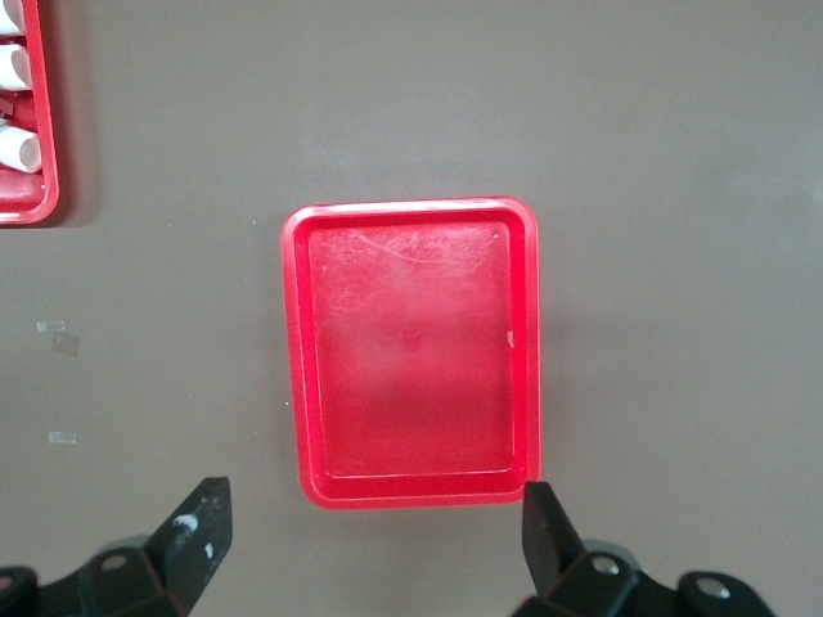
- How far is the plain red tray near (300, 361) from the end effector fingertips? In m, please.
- 0.393 m
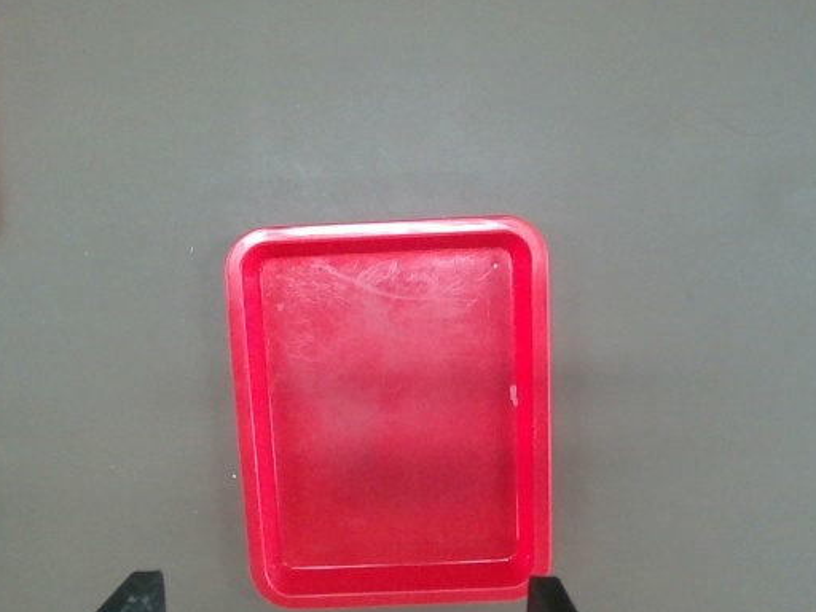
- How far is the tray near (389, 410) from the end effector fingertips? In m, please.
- 0.390 m
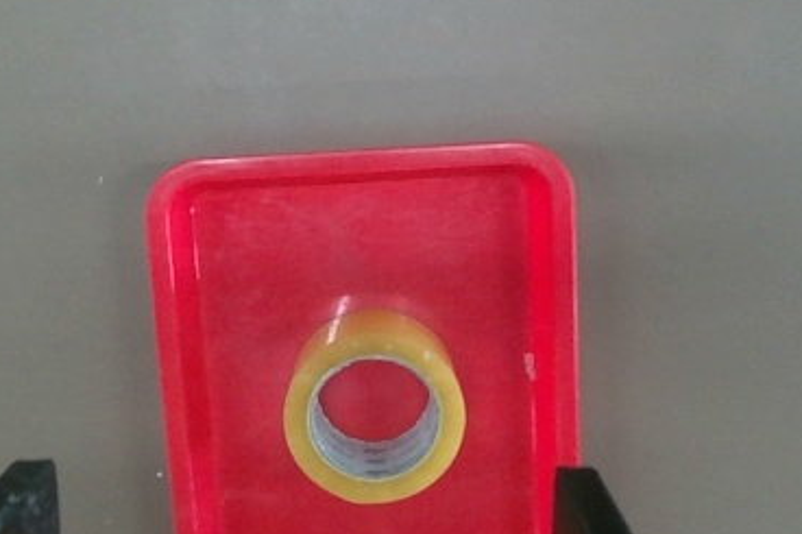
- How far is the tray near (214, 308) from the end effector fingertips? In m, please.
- 0.409 m
